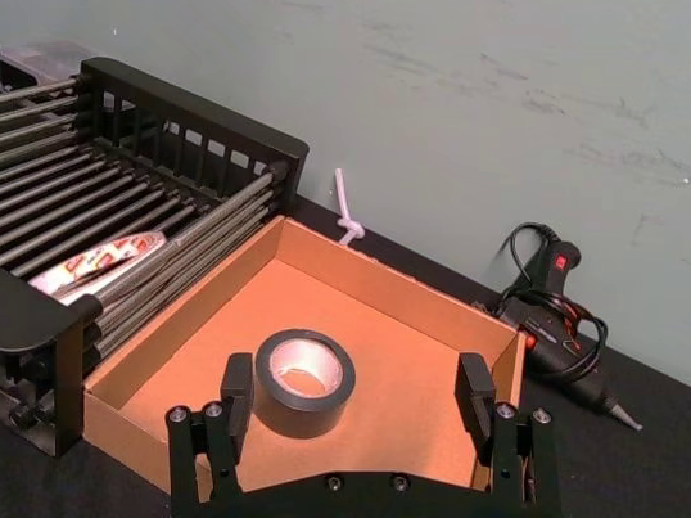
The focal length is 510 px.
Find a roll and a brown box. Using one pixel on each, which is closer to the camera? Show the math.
Roll: pixel (305, 373), depth: about 31.6 cm
Brown box: pixel (405, 332), depth: about 38.0 cm
Comparison: 31.6 < 38.0
Closer: roll
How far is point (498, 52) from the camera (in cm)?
39.1
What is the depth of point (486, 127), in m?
0.417
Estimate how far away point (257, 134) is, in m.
0.396
